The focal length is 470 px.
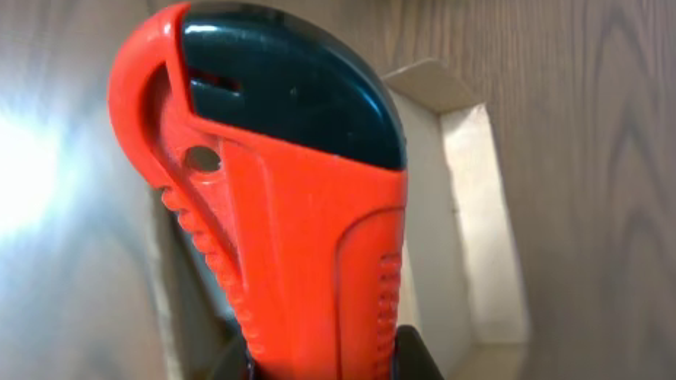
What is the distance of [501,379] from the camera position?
1.297 ft

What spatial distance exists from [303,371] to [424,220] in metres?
0.34

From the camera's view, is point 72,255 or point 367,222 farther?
point 72,255

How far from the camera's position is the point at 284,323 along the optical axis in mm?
68

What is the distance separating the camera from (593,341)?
42.5 centimetres

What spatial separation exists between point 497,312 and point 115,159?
1.079ft

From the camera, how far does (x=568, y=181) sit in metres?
0.44

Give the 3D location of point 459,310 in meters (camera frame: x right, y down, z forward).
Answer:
(0.101, 0.101, 0.394)

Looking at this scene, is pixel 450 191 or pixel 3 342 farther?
pixel 450 191

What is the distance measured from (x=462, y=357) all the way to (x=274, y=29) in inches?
15.17

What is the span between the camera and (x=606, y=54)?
476mm

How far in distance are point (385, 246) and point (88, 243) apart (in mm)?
320

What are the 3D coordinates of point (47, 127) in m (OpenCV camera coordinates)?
(-0.207, -0.045, 0.329)

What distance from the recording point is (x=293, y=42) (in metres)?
0.05

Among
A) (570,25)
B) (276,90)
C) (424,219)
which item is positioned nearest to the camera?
(276,90)

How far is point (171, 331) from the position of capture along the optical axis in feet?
0.80

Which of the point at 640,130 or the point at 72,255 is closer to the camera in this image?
the point at 72,255

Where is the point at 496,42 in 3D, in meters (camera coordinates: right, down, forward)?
(0.146, -0.136, 0.443)

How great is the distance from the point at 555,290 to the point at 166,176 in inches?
16.90

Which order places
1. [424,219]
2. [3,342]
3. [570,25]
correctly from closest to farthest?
[3,342]
[424,219]
[570,25]

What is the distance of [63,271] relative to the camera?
0.32 metres

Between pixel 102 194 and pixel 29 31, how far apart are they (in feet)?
0.43

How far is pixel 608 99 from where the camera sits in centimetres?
46.8
